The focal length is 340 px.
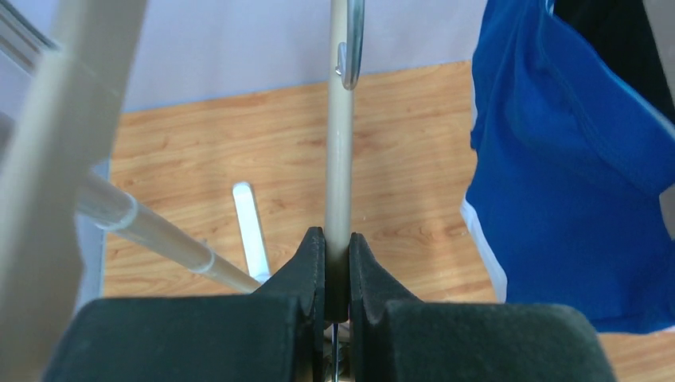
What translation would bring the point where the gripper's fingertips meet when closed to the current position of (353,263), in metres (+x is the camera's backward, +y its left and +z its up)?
(0.045, -0.004, -0.002)

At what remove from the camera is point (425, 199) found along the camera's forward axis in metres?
0.587

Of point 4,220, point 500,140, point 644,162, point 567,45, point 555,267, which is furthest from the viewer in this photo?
point 500,140

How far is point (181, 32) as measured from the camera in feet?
1.721

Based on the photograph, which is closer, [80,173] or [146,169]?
[80,173]

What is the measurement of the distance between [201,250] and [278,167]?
0.348 m

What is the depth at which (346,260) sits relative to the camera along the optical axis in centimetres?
12.0

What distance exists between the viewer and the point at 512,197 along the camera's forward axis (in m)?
0.264

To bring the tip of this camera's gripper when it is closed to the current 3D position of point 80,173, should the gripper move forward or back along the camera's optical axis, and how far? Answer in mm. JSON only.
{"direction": "back", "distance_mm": 40}

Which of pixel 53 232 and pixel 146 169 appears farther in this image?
pixel 146 169

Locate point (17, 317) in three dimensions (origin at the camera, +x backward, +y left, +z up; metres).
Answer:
(-0.088, 0.085, -0.032)

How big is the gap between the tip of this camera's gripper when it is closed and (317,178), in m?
0.455

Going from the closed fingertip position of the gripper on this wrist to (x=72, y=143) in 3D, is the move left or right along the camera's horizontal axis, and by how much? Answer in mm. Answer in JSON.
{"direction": "left", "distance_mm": 84}

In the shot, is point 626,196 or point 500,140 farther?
point 500,140

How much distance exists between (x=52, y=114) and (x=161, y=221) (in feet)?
0.416

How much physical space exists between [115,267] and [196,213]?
14.7 cm

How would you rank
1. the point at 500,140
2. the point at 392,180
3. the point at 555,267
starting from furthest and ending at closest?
the point at 392,180 > the point at 500,140 > the point at 555,267

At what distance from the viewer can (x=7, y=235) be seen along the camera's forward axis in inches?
3.42

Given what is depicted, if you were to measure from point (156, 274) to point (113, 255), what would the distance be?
0.081 metres

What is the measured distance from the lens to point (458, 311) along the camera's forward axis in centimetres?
3.4

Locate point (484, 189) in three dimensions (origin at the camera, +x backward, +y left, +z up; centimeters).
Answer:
(-30.0, -12.3, 0.4)

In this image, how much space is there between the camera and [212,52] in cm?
56.9

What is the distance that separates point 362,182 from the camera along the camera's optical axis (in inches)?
23.54

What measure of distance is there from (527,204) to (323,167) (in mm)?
400

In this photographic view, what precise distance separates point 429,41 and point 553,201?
50.4 cm

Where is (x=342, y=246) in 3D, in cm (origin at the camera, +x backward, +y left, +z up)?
(-12.1, 0.0, -1.8)

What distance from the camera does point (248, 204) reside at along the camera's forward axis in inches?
22.09
